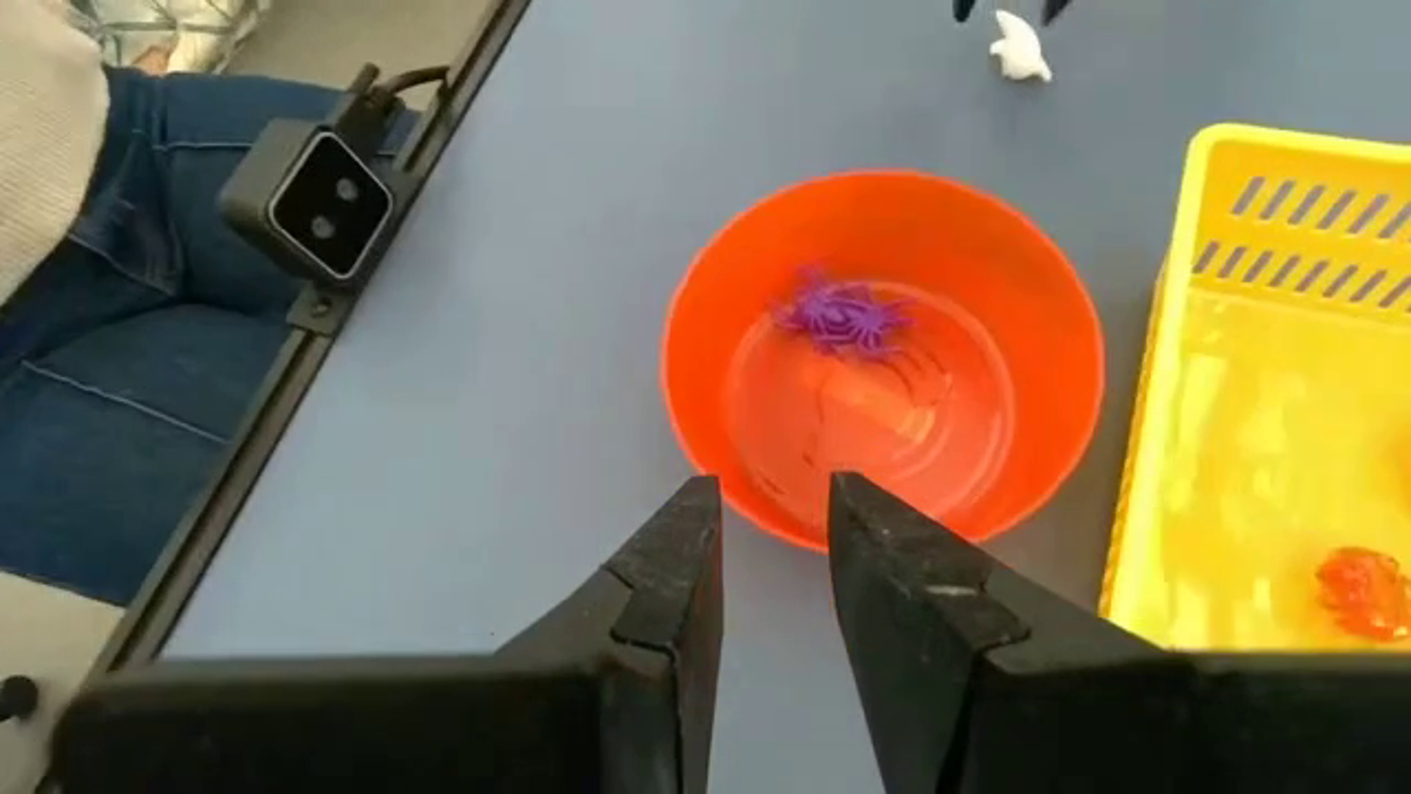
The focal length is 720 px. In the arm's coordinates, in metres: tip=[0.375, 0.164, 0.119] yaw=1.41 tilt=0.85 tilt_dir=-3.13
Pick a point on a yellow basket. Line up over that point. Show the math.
Yellow basket: pixel (1266, 481)
Where the gripper would land: (808, 637)
Error right in the image: about 0.133 m
Error up in the image: about 0.039 m
Image right, in the arm's axes = (cos(yaw), sin(yaw)) = (cos(1.41), sin(1.41)) = (0.160, 0.987)
Image up, in the arm's axes = (-sin(yaw), cos(yaw)) = (-0.987, 0.160)
Move = error right * image right + error up * image up = 0.133 * (0.160, 0.987) + 0.039 * (-0.987, 0.160) = (-0.017, 0.138) m
Target = tip + move = (0.375, 0.164) + (-0.017, 0.138) = (0.358, 0.302) m
Distance to move = sqrt((-0.017)^2 + 0.138^2) = 0.139 m
Lined up to begin with (within 0.02 m)? 0.139 >= 0.02, so no
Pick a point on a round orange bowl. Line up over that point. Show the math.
Round orange bowl: pixel (957, 417)
Where the gripper would land: (808, 637)
Error right in the image: about 0.051 m
Error up in the image: about 0.064 m
Image right, in the arm's axes = (cos(yaw), sin(yaw)) = (cos(1.41), sin(1.41)) = (0.160, 0.987)
Image up, in the arm's axes = (-sin(yaw), cos(yaw)) = (-0.987, 0.160)
Move = error right * image right + error up * image up = 0.051 * (0.160, 0.987) + 0.064 * (-0.987, 0.160) = (-0.055, 0.061) m
Target = tip + move = (0.375, 0.164) + (-0.055, 0.061) = (0.320, 0.225) m
Distance to move = sqrt((-0.055)^2 + 0.061^2) = 0.082 m
Lined up to begin with (within 0.02 m)? 0.082 >= 0.02, so no
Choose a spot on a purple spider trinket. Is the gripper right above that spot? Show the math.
Purple spider trinket: pixel (834, 312)
Where the gripper would land: (808, 637)
Error right in the image: about 0.016 m
Error up in the image: about 0.103 m
Image right, in the arm's axes = (cos(yaw), sin(yaw)) = (cos(1.41), sin(1.41)) = (0.160, 0.987)
Image up, in the arm's axes = (-sin(yaw), cos(yaw)) = (-0.987, 0.160)
Move = error right * image right + error up * image up = 0.016 * (0.160, 0.987) + 0.103 * (-0.987, 0.160) = (-0.099, 0.032) m
Target = tip + move = (0.375, 0.164) + (-0.099, 0.032) = (0.276, 0.196) m
Distance to move = sqrt((-0.099)^2 + 0.032^2) = 0.104 m
Lined up (within 0.02 m)? 0.104 >= 0.02, so no
